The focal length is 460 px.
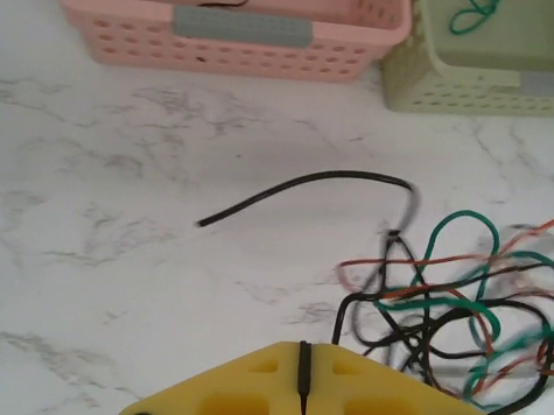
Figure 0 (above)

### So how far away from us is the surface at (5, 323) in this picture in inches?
11.0 inches

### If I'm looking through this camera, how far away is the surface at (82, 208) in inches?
12.0 inches

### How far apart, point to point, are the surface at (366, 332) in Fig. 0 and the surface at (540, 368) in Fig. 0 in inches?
5.8 inches

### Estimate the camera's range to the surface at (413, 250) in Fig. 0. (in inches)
13.4 inches

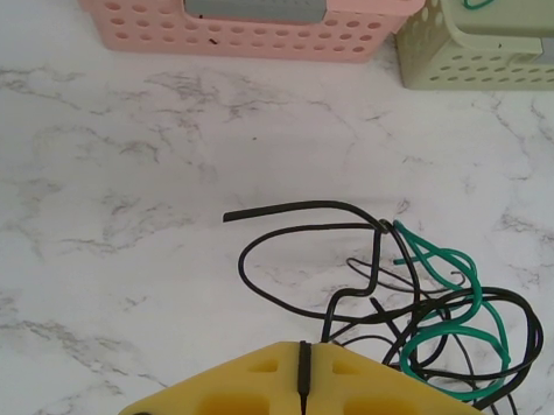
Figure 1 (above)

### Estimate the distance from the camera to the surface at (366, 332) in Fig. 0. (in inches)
12.6 inches

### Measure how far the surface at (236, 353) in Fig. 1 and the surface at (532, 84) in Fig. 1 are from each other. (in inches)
12.1 inches

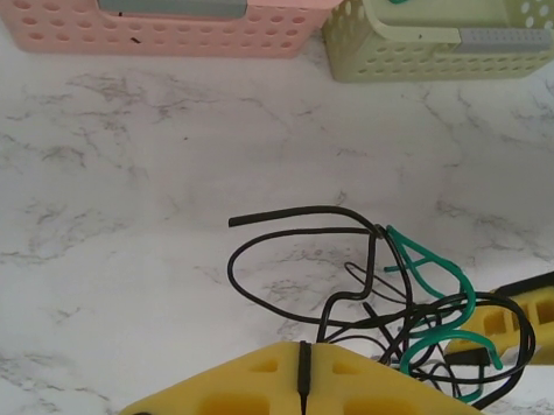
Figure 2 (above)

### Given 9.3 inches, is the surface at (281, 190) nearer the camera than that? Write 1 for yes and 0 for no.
0

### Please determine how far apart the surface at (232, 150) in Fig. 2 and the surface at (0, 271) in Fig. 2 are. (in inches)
6.4 inches

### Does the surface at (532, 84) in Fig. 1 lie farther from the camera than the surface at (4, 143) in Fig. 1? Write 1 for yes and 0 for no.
1

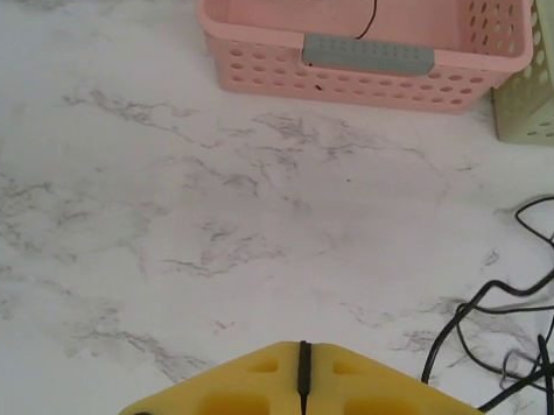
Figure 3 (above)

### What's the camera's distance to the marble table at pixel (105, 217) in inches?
12.6 inches

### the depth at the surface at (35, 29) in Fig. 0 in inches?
12.8 inches

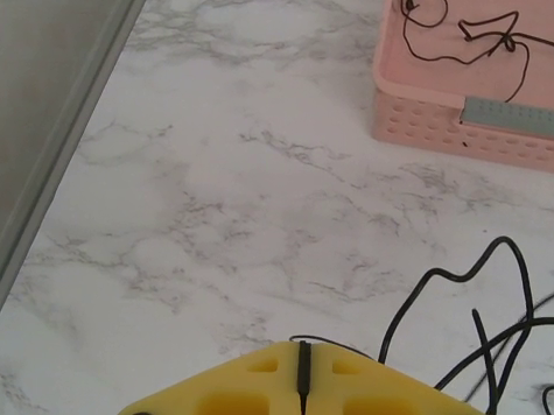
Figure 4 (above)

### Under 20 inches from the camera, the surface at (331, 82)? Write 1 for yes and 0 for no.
1

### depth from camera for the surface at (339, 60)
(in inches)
16.9 inches

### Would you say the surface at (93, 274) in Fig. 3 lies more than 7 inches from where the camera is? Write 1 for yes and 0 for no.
1

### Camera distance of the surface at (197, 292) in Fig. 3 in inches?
12.0 inches

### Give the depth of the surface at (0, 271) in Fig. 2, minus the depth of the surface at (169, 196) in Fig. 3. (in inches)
-2.0 inches

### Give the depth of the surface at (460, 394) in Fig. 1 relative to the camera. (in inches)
11.7 inches

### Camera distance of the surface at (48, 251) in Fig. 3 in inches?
12.2 inches

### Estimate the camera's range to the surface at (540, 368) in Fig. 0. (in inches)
13.2 inches

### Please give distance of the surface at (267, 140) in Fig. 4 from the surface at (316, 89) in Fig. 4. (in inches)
2.7 inches

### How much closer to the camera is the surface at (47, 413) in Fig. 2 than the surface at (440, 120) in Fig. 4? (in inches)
2.8 inches

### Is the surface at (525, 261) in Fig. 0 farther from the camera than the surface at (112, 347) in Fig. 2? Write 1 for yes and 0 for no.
1

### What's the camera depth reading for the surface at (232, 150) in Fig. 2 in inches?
12.9 inches

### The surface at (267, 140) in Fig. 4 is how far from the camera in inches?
15.7 inches

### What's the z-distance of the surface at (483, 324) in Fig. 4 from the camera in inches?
12.5 inches

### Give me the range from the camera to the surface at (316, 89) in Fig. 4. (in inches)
16.4 inches

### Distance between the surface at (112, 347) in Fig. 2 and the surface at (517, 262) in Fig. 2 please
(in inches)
12.2 inches

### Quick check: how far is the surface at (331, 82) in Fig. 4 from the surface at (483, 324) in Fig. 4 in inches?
9.6 inches

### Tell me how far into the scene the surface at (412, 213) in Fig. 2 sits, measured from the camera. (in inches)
13.7 inches

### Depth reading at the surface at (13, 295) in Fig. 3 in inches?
11.8 inches

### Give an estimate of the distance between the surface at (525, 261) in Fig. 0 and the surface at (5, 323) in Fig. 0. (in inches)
14.8 inches

